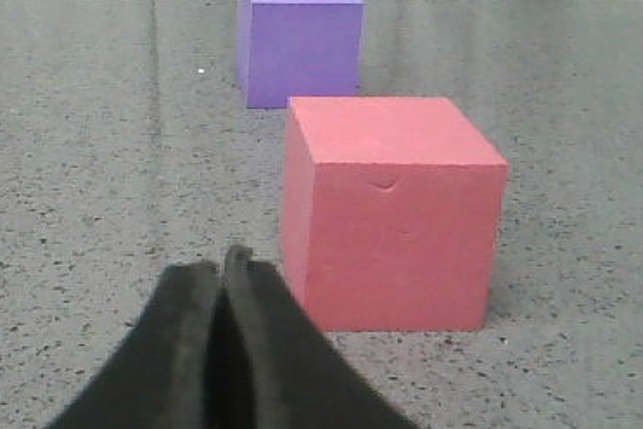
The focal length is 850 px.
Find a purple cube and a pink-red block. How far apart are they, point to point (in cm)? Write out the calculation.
Purple cube: at (298, 23), depth ≈ 45.4 cm
Pink-red block: at (394, 182), depth ≈ 25.7 cm
Difference in the image plane ≈ 7.2 cm
Depth difference = 45.4 - 25.7 = 19.7 cm
Distance = √(difference in the image plane² + depth difference²) = √(7.2² + 19.7²) = 21.0 cm
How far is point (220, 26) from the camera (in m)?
0.630
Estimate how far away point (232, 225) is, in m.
0.343
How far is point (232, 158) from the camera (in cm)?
40.5
